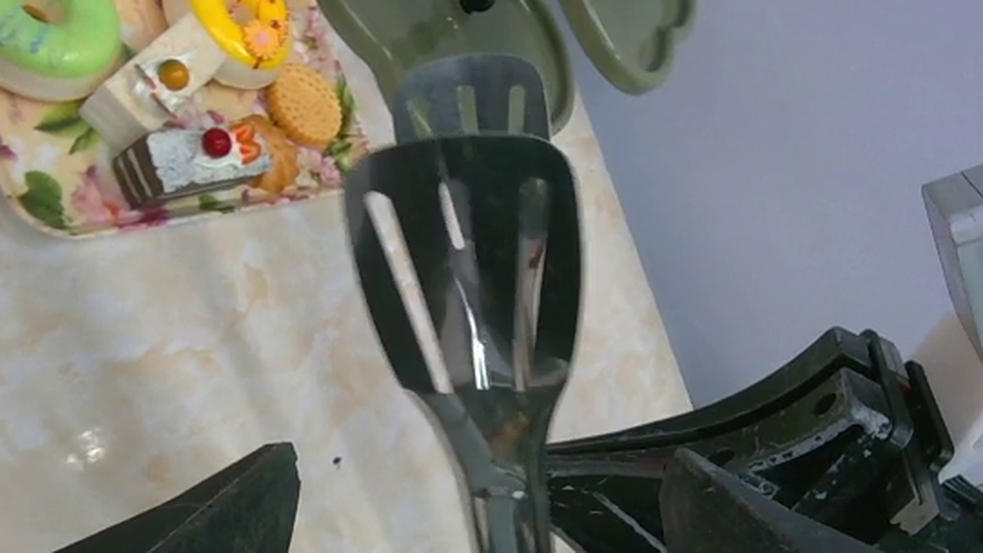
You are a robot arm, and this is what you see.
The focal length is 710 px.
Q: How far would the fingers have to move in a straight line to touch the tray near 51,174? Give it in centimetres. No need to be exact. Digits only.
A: 27
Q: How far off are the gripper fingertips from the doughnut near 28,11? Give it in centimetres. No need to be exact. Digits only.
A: 29
